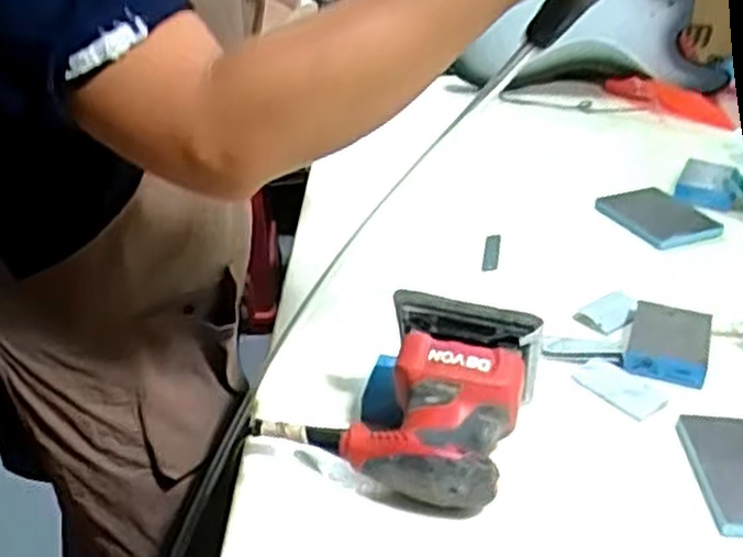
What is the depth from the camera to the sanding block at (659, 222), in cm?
104.0
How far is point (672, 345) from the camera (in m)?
0.78
